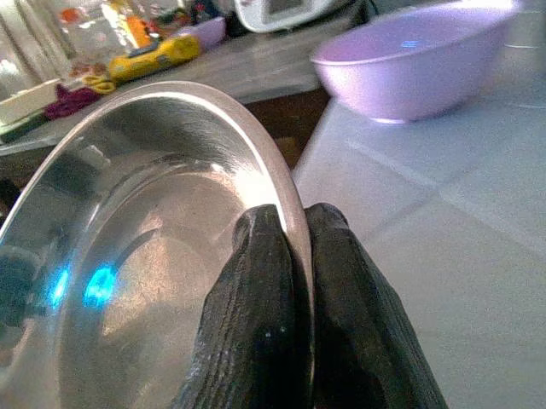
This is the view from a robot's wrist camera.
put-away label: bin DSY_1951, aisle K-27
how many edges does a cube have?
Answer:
a cube has 12 edges.
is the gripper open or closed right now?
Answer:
closed on the dish's rim
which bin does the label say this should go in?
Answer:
bin DSY_1951
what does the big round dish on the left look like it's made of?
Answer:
it looks like shiny metal, probably stainless steel.
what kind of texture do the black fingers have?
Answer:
fine ridges along them
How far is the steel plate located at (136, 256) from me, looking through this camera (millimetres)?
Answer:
157 millimeters
